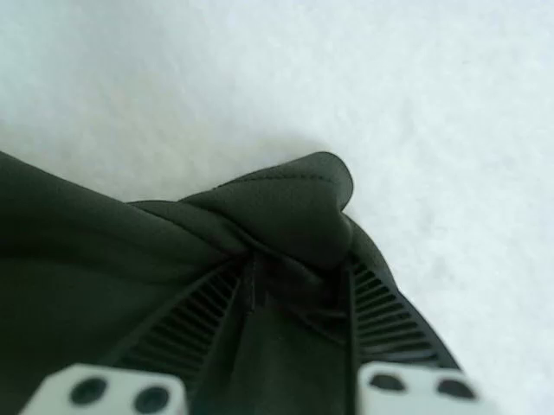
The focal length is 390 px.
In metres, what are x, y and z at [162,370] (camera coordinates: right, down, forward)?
(-0.026, 0.035, 0.083)

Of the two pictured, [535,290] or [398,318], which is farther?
[535,290]

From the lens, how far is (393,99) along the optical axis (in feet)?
0.386

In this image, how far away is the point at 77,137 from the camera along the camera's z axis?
0.406ft

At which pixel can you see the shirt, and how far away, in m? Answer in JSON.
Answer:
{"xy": [286, 203], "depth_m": 0.113}

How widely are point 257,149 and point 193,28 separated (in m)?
0.040

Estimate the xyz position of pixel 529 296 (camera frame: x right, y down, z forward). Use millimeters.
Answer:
(77, 28, 124)

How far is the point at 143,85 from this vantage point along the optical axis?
12.1 centimetres

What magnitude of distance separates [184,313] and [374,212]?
0.064 meters

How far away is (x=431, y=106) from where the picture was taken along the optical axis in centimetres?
11.8

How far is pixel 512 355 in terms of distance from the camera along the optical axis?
0.127m

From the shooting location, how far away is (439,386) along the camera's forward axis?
2.93 inches

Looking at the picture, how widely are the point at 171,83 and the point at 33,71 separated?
0.044 m

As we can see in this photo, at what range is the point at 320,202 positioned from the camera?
0.111 m

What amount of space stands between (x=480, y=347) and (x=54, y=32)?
0.167 meters

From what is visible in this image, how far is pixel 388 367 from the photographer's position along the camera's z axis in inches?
3.06

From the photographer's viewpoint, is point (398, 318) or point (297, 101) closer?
point (398, 318)
